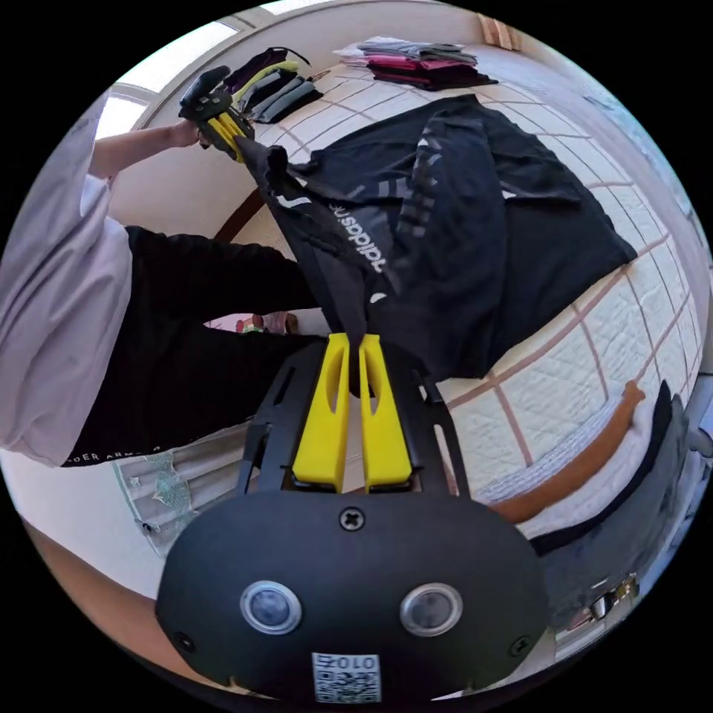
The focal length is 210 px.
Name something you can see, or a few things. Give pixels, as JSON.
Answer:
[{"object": "bed", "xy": [594, 364]}]

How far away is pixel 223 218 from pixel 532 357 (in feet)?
5.983

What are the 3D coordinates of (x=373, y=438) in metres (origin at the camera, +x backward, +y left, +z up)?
(-0.071, -0.006, -0.027)

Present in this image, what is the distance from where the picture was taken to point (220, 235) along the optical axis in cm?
121.4

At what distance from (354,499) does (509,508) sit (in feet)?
1.072

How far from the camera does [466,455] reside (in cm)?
27.8

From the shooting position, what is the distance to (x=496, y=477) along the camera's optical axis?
0.256 m

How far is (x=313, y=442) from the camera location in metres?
0.069

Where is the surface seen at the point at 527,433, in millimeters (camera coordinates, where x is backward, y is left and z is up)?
(-242, -259, -108)

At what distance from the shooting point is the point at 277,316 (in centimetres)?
77.4

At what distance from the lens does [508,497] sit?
22.1 cm

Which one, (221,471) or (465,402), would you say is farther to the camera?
(221,471)

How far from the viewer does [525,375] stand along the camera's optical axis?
245 millimetres

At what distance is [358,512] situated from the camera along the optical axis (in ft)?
0.155

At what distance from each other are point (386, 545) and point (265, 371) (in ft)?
1.098

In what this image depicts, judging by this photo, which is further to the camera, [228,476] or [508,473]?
[228,476]

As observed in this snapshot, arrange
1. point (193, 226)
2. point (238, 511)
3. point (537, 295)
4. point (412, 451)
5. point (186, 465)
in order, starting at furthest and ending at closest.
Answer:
point (193, 226) > point (186, 465) > point (537, 295) > point (412, 451) > point (238, 511)
